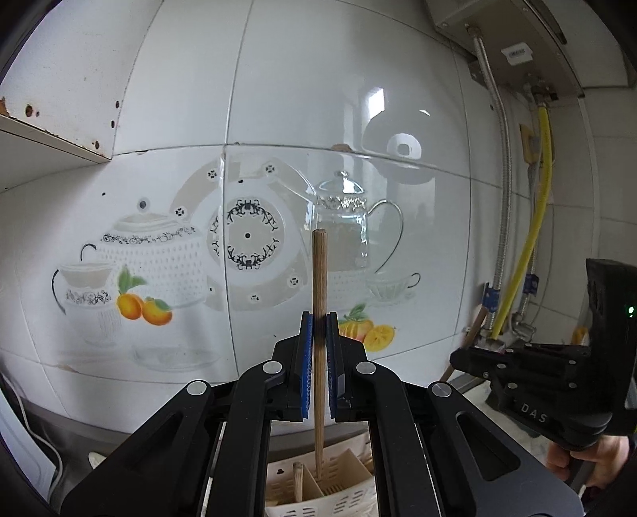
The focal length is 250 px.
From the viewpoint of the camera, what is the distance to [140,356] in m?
0.200

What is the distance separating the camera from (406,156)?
264 millimetres

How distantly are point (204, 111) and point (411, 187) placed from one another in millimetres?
243

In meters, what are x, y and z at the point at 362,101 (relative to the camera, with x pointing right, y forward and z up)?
(0.047, 0.235, 0.176)

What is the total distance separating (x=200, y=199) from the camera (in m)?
0.202

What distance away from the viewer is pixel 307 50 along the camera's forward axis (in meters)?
0.203

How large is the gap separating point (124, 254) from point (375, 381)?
241 millimetres

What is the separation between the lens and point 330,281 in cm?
25.8

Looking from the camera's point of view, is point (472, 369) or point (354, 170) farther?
point (354, 170)

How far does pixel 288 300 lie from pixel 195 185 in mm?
145

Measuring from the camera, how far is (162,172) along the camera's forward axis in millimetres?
184

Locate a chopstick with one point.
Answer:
(319, 278)

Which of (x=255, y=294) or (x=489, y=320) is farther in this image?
(x=489, y=320)

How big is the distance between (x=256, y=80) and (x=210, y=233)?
162 millimetres

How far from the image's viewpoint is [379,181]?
0.845ft

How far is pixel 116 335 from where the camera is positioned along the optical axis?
0.188 metres

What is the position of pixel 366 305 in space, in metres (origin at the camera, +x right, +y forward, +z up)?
(0.052, 0.279, -0.056)
